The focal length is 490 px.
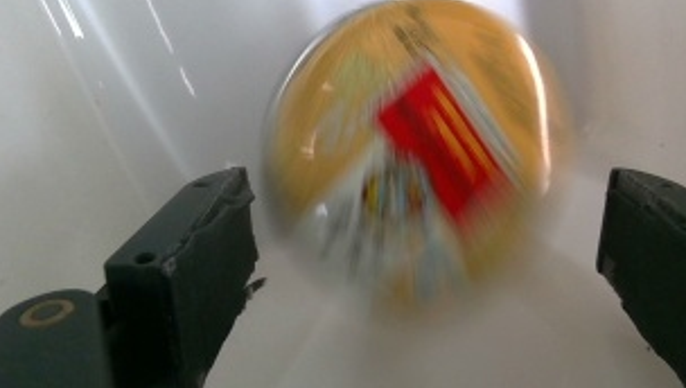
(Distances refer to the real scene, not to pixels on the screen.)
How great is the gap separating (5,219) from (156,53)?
69 millimetres

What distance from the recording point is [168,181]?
15.7 centimetres

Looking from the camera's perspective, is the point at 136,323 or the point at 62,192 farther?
the point at 62,192

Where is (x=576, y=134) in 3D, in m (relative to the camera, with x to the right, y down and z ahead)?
(0.082, -0.021, 0.165)

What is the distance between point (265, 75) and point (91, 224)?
0.072 metres

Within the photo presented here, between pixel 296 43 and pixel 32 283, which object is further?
pixel 32 283

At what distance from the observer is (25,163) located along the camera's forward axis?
150 millimetres

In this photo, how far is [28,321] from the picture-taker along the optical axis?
0.209 ft

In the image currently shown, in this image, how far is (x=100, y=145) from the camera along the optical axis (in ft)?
0.494

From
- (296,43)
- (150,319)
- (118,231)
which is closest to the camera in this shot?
(150,319)

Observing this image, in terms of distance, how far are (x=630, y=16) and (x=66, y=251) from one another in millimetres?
197

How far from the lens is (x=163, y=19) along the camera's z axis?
139 mm

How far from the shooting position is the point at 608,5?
149 millimetres

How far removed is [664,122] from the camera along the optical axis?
0.166 meters

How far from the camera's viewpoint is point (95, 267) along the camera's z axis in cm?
16.5

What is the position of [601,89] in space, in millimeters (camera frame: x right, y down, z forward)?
(89, -36, 159)

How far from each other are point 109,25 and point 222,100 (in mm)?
35

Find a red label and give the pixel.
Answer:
(443, 140)
